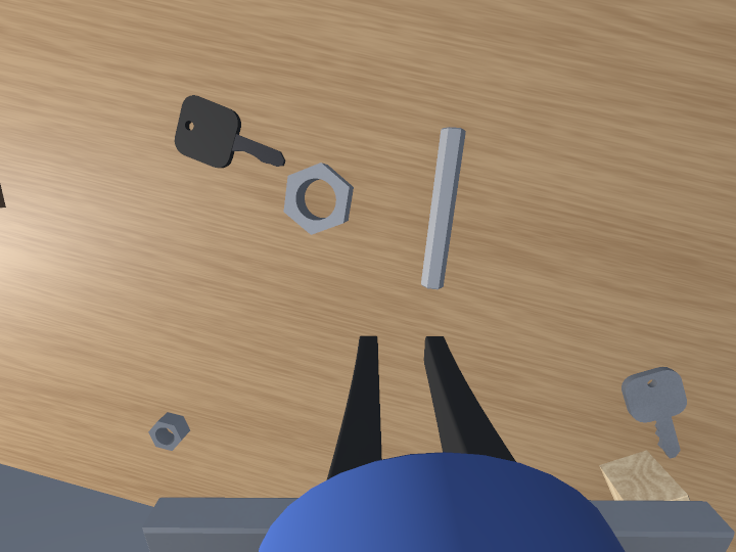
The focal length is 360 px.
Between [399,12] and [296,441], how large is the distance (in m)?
0.204

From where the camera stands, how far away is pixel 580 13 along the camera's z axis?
5.37 inches

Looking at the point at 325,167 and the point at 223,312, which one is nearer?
the point at 325,167

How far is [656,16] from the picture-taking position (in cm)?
13.4

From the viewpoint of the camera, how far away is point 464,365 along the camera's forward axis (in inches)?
6.84

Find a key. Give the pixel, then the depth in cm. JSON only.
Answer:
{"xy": [217, 135], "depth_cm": 15.7}

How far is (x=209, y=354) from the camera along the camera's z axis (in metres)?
0.186

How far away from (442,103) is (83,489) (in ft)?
2.319

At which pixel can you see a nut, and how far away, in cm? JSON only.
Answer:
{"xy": [299, 203], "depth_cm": 15.3}

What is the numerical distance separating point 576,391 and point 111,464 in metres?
0.256

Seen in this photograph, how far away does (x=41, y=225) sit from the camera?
17.9 cm

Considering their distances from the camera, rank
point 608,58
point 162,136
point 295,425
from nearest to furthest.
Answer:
point 608,58 → point 162,136 → point 295,425

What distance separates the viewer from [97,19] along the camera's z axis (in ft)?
0.505

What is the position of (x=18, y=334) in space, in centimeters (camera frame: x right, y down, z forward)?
(-18.8, 3.2, 19.5)

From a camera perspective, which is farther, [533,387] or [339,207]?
[533,387]

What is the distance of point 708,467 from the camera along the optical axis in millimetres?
174

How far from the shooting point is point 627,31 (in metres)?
0.136

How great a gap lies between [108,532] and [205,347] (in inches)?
19.88

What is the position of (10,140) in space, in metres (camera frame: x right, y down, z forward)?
(-0.168, -0.064, 0.170)
